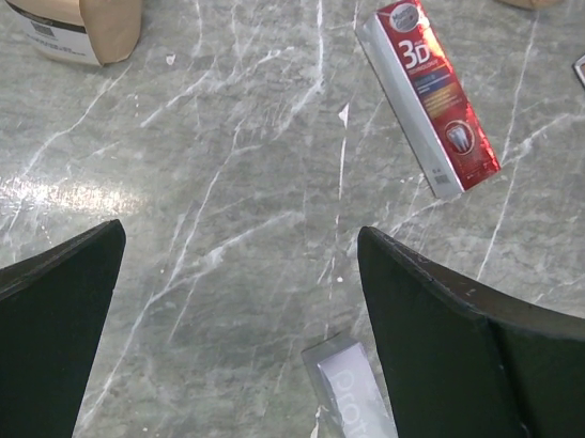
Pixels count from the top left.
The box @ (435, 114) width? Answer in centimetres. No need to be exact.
7cm.
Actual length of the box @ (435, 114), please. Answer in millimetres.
192mm.
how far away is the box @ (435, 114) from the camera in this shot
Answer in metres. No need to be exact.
0.40m.
